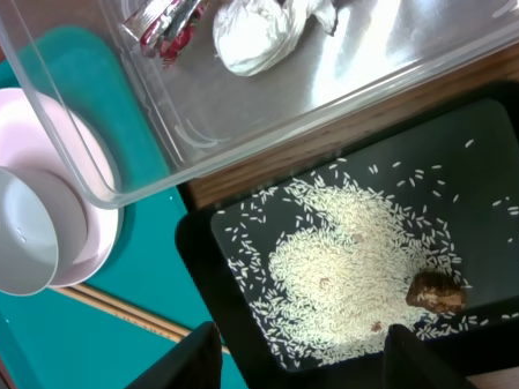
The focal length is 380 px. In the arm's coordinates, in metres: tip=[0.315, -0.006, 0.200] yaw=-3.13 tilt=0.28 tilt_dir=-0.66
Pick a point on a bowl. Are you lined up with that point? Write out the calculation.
Bowl: at (15, 211)
Where the gripper would land: (360, 185)
Error right in the picture: about -0.342 m
Error up in the picture: about -0.043 m
Picture right, in the arm's axes = (cos(yaw), sin(yaw)) = (cos(-3.13), sin(-3.13)) = (-1.000, -0.012)
Picture up, in the arm's axes = (-sin(yaw), cos(yaw)) = (0.012, -1.000)
Move = error right * picture right + error up * picture up = -0.342 * (-1.000, -0.012) + (-0.043) * (0.012, -1.000) = (0.341, 0.047) m
Target = tip + move = (0.315, -0.006) + (0.341, 0.047) = (0.656, 0.041) m
Length of the move = sqrt(0.341^2 + 0.047^2) = 0.344 m
Lined up (within 0.02 m)? 0.344 >= 0.02, so no
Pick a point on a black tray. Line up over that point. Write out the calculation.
Black tray: at (510, 165)
Where the gripper would land: (360, 185)
Error right in the picture: about 0.103 m
Error up in the picture: about 0.020 m
Picture right, in the arm's axes = (cos(yaw), sin(yaw)) = (cos(-3.13), sin(-3.13)) = (-1.000, -0.012)
Picture up, in the arm's axes = (-sin(yaw), cos(yaw)) = (0.012, -1.000)
Move = error right * picture right + error up * picture up = 0.103 * (-1.000, -0.012) + 0.020 * (0.012, -1.000) = (-0.103, -0.021) m
Target = tip + move = (0.315, -0.006) + (-0.103, -0.021) = (0.212, -0.027) m
Length of the move = sqrt((-0.103)^2 + (-0.021)^2) = 0.105 m
Lined up already (within 0.02 m)? 0.105 >= 0.02, so no
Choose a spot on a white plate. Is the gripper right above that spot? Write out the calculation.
White plate: at (1, 139)
Where the gripper would land: (360, 185)
Error right in the picture: about -0.342 m
Error up in the picture: about 0.029 m
Picture right, in the arm's axes = (cos(yaw), sin(yaw)) = (cos(-3.13), sin(-3.13)) = (-1.000, -0.012)
Picture up, in the arm's axes = (-sin(yaw), cos(yaw)) = (0.012, -1.000)
Move = error right * picture right + error up * picture up = -0.342 * (-1.000, -0.012) + 0.029 * (0.012, -1.000) = (0.342, -0.025) m
Target = tip + move = (0.315, -0.006) + (0.342, -0.025) = (0.657, -0.031) m
Length of the move = sqrt(0.342^2 + (-0.025)^2) = 0.343 m
Lined up (within 0.02 m)? 0.343 >= 0.02, so no
